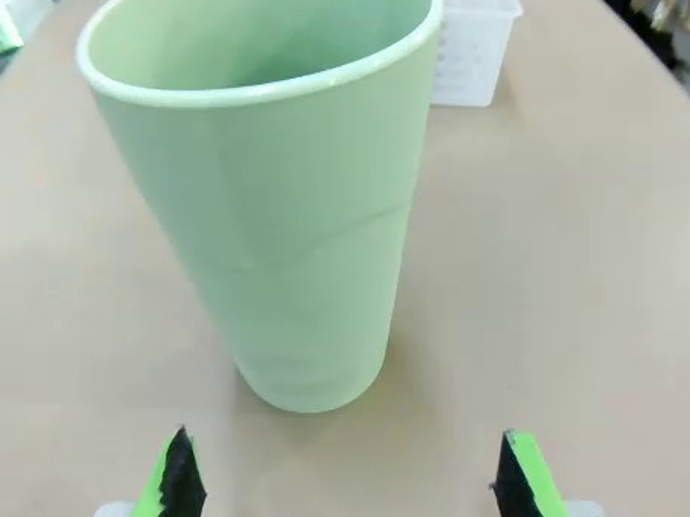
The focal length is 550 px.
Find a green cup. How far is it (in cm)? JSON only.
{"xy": [286, 174], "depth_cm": 10.7}
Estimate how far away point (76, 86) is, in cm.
39.5
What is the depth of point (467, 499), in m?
0.20
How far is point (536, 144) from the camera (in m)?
0.32
